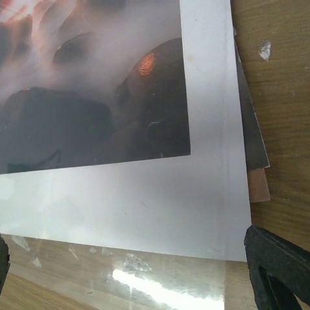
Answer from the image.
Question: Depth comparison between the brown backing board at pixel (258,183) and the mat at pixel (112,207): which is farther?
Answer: the mat

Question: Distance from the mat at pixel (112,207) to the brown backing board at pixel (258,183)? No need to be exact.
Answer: roughly 8 centimetres

